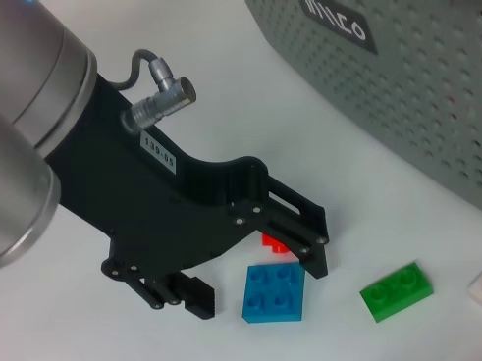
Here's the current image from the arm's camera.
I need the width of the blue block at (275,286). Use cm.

3.2 cm

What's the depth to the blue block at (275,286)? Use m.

0.318 m

